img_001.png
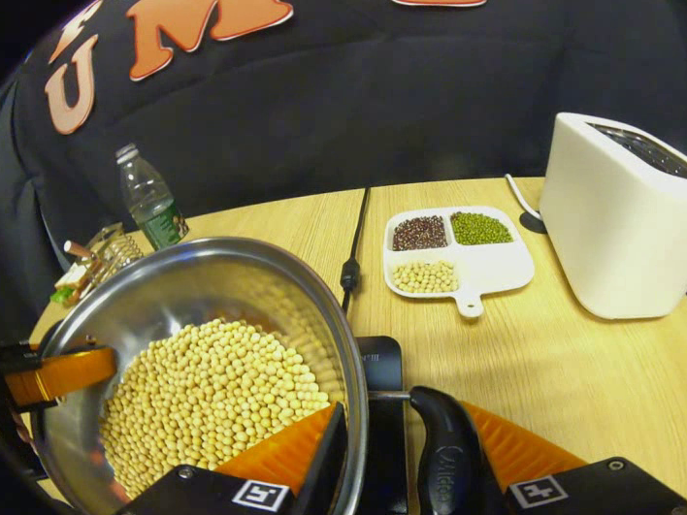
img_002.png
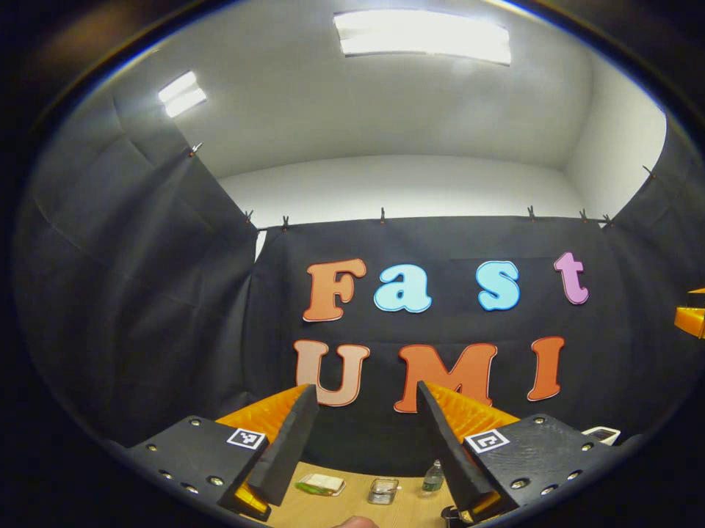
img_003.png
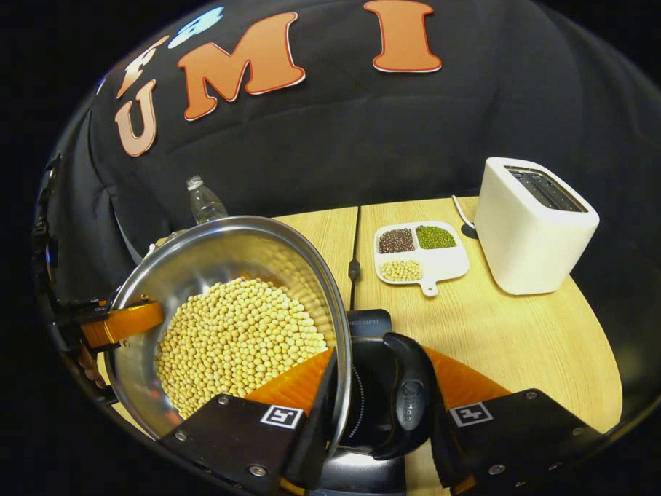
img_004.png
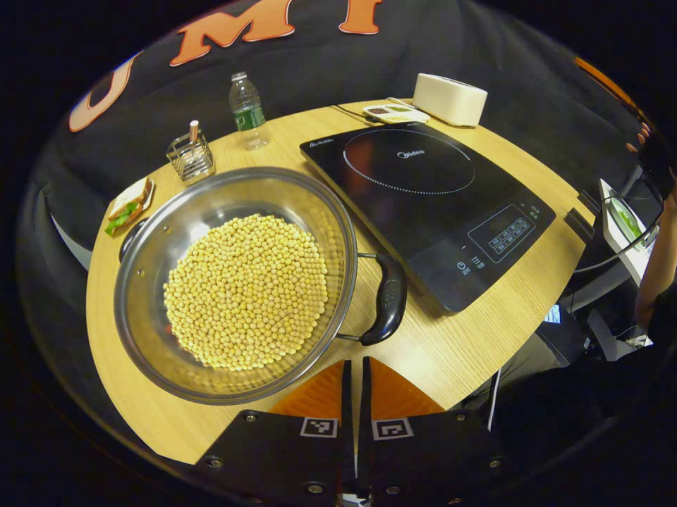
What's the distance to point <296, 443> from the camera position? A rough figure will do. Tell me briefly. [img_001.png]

In camera coordinates, point <296, 443> has a depth of 95 mm.

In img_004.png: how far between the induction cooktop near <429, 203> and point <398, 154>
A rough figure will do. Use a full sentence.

A string stretched from the induction cooktop near <429, 203> to point <398, 154> would measure 115 mm.

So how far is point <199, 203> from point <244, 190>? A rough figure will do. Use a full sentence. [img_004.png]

In the real scene, point <199, 203> and point <244, 190> are separated by 60 mm, point to point.

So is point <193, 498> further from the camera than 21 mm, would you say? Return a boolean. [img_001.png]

True

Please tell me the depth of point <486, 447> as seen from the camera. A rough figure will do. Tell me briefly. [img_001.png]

The depth of point <486, 447> is 81 mm.

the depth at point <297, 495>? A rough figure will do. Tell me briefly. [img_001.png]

The camera depth at point <297, 495> is 63 mm.

